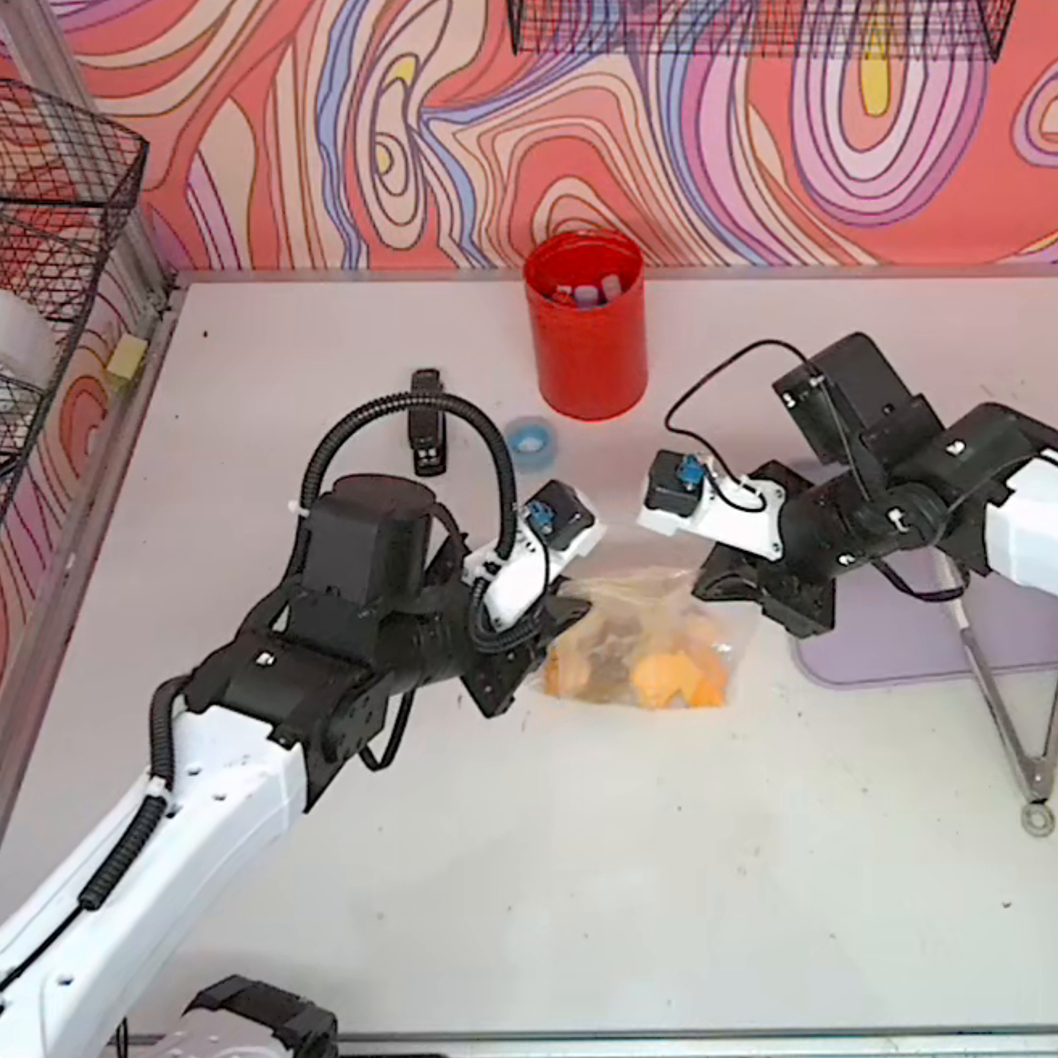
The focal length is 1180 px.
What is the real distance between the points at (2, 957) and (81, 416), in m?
0.769
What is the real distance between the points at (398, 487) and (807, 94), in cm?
63.2
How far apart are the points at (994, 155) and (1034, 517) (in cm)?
68.2
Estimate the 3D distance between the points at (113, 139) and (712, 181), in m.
0.557
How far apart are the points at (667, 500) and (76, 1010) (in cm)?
38.7
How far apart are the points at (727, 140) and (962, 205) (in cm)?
25.7
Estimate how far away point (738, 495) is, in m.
0.715
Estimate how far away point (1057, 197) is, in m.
1.205
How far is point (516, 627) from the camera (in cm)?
71.0
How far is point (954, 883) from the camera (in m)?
0.858
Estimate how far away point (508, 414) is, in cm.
110.8
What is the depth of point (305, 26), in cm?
104.9
